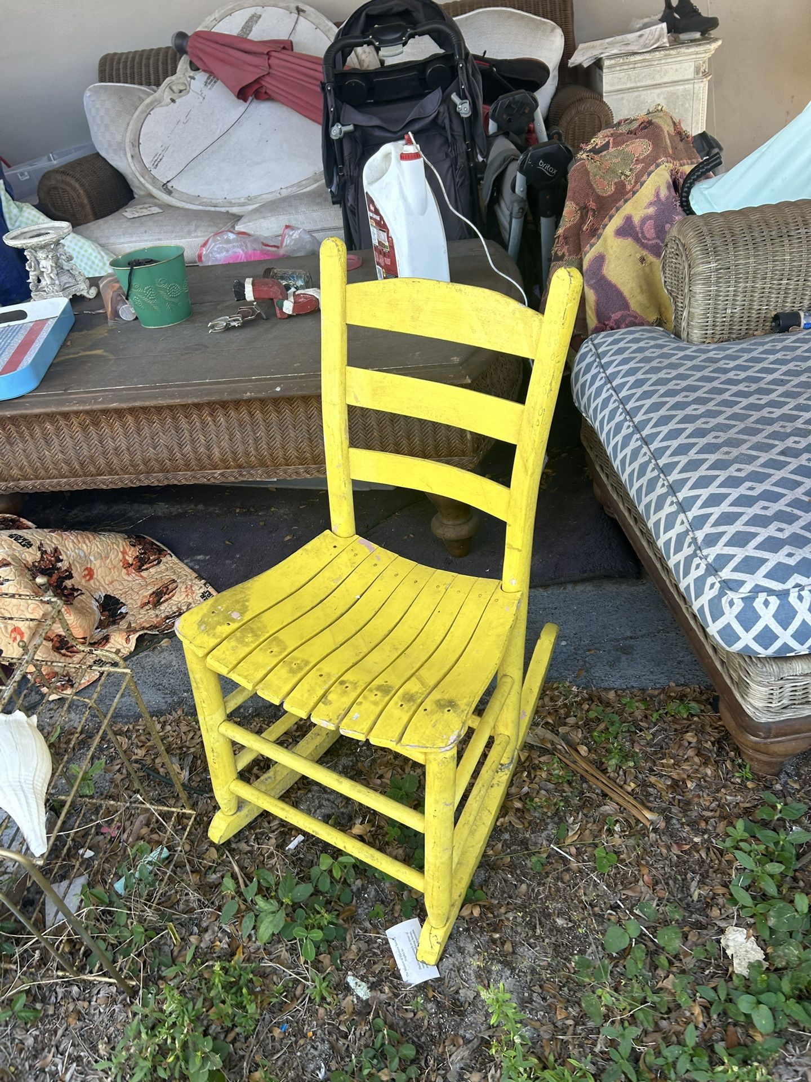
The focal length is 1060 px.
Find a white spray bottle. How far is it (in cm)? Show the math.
Pixel: (404, 214)
Edges: (387, 143), (418, 277)
Span in pixels = sqrt((418 - 387)^2 + (277 - 143)^2) = 138 px
Physical span ≈ 28.0 cm
Distance = focal length * physical span / span in pixels = 1060 * 28.0 / 138 = 215.1 cm
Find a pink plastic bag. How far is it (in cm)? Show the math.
Pixel: (254, 245)
Edges: (198, 250), (317, 242)
Span in pixels = sqrt((317 - 198)^2 + (250 - 242)^2) = 119 px
Physical span ≈ 36.1 cm
Distance = focal length * physical span / span in pixels = 1060 * 36.1 / 119 = 321.6 cm
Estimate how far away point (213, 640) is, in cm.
169.0
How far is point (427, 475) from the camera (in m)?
1.824
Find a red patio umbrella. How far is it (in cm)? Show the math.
Pixel: (261, 69)
Edges: (188, 41), (321, 94)
Span in pixels = sqrt((321 - 188)^2 + (94 - 41)^2) = 143 px
Physical span ≈ 51.2 cm
Distance = focal length * physical span / span in pixels = 1060 * 51.2 / 143 = 379.5 cm
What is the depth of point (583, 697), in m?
2.096
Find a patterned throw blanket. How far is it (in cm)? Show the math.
Pixel: (623, 221)
Edges: (604, 329), (642, 117)
Span in pixels = sqrt((642 - 604)^2 + (329 - 117)^2) = 215 px
Physical span ≈ 48.0 cm
Distance = focal length * physical span / span in pixels = 1060 * 48.0 / 215 = 236.7 cm
